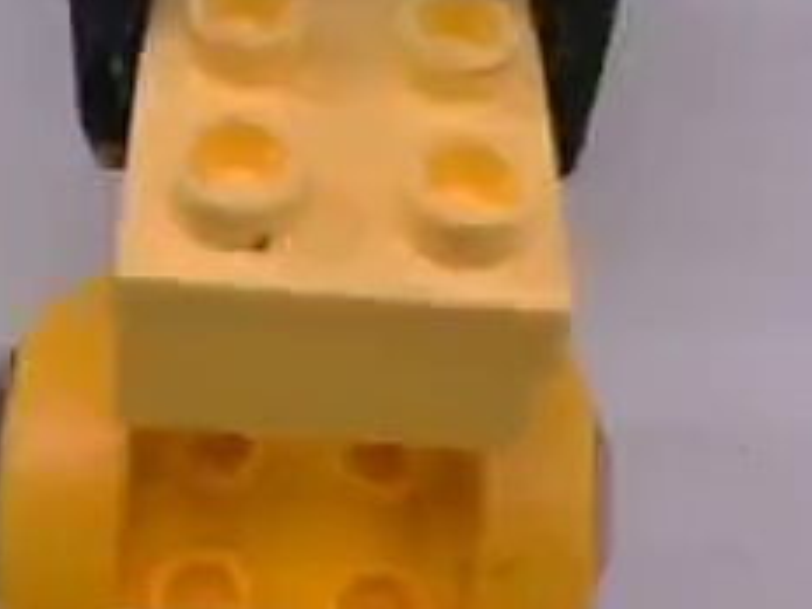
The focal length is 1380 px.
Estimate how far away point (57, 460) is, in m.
0.123
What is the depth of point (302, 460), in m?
0.133
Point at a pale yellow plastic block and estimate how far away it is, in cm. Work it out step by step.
Pixel: (341, 201)
Edges: (125, 189), (561, 219)
Apparent span = √((561 - 125)² + (219 - 189)²) = 437 px
Actual span ≈ 3.2 cm
Distance from the camera = focal length · actual span / apparent span = 1380 · 3.2 / 437 = 10.1 cm
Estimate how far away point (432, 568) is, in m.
0.128
